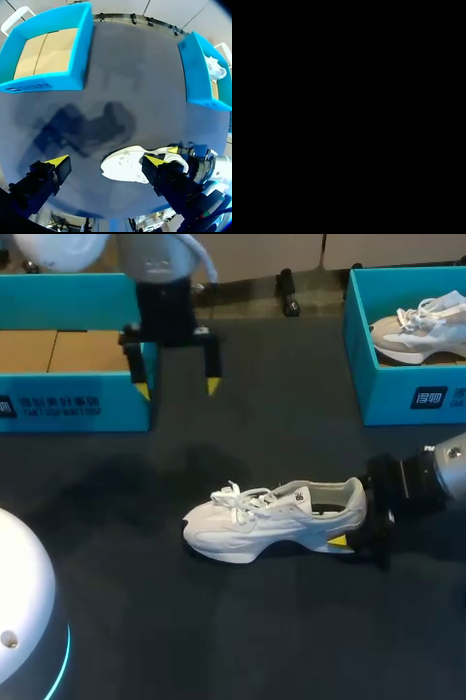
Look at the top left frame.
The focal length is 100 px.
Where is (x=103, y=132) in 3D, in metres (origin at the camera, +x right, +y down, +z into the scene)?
(-0.039, 0.052, 0.322)

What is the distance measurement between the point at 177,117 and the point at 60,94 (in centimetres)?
43.8

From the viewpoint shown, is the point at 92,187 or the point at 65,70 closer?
the point at 65,70

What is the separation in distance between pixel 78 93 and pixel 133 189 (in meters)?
0.433

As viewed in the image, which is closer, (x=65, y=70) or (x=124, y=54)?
(x=65, y=70)

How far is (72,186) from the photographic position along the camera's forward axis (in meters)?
0.315

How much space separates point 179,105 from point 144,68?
7.76 inches

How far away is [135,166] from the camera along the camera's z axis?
26.5cm

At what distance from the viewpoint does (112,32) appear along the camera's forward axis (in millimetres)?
311

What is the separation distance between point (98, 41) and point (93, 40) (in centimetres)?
2.0

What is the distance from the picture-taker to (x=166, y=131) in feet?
1.141

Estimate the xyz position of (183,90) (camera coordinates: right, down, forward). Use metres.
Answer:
(0.288, -0.107, 0.353)

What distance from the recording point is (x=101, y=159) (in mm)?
324

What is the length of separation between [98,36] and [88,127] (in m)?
0.348

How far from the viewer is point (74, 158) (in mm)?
313

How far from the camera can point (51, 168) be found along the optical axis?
0.211 ft

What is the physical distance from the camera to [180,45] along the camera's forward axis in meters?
0.326

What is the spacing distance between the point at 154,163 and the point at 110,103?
25.7 centimetres

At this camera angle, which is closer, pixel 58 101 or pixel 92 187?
pixel 58 101

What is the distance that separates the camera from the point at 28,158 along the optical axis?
11.38 inches

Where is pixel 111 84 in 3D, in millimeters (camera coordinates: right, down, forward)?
(-14, -102, 319)
